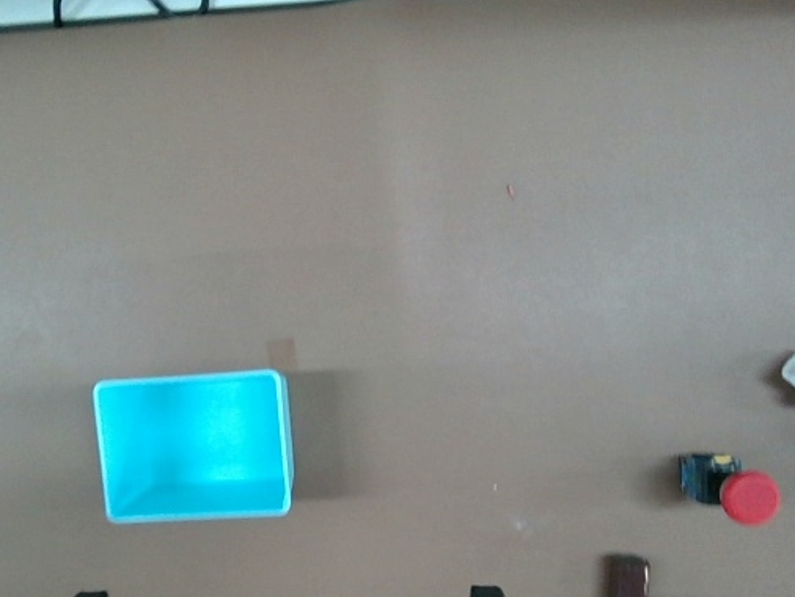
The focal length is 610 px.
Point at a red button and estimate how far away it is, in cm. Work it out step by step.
Location: (751, 495)
Endpoints: (721, 498), (780, 498)
Apparent size = 780 - 721 = 59 px
Actual size ≈ 4.0 cm
Depth = focal length * actual size / apparent size = 610 * 4.0 / 59 = 41.4 cm
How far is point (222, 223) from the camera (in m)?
0.510
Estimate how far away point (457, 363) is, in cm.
50.6
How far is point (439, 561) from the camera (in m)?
0.521
